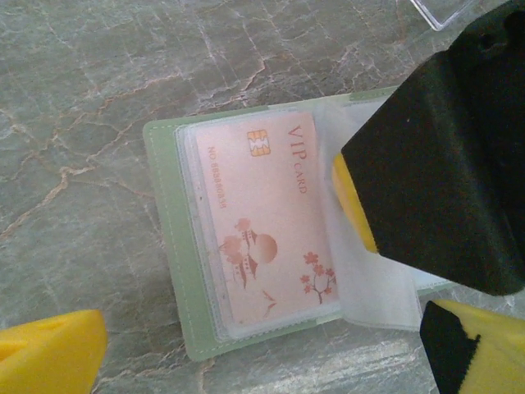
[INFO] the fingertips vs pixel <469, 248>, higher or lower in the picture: lower
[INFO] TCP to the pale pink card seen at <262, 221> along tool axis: 5.4 cm
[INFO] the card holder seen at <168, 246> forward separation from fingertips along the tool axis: 5.1 cm
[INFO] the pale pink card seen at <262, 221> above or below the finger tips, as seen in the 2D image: above
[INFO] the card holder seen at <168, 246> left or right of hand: left
